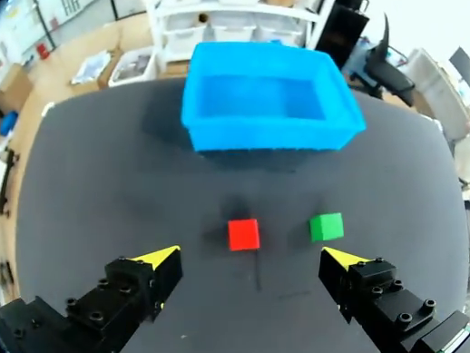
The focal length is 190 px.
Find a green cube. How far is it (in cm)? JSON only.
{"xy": [326, 227], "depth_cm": 20.7}
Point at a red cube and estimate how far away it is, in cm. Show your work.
Location: (243, 231)
Opposite edges: (243, 220), (244, 250)
Apparent span = sqrt((244 - 243)**2 + (250 - 220)**2) = 30 px
Physical span ~ 3.2 cm
Depth = focal length * physical span / apparent span = 190 * 3.2 / 30 = 20.3 cm
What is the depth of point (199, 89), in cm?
24.9
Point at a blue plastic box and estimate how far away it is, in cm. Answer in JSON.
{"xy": [255, 95], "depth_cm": 29.4}
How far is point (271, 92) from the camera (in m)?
0.301
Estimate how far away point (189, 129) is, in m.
0.200
